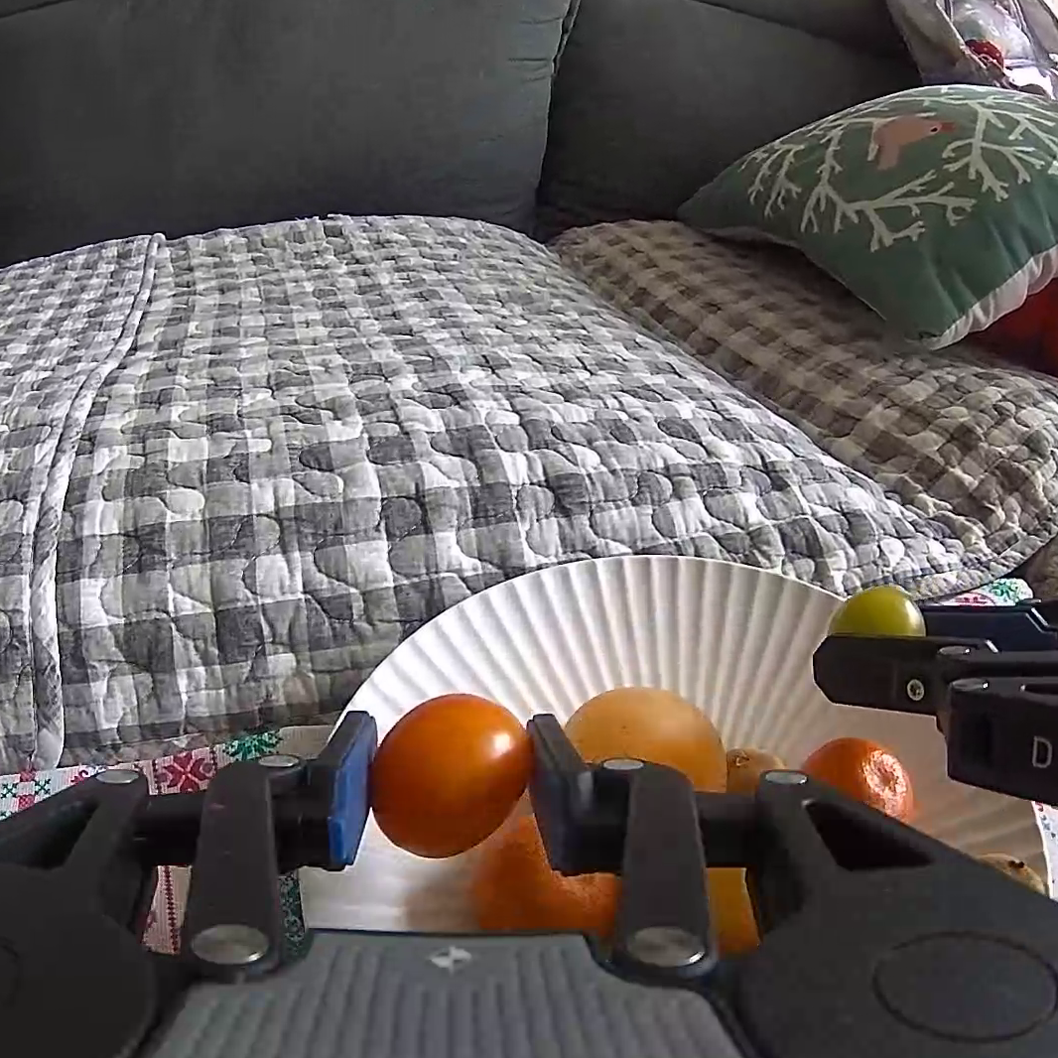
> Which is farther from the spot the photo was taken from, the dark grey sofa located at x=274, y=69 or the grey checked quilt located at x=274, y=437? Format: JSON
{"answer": "dark grey sofa"}
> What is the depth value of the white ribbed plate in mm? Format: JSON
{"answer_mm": 241}
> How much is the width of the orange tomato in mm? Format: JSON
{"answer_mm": 28}
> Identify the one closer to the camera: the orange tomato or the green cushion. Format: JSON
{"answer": "orange tomato"}
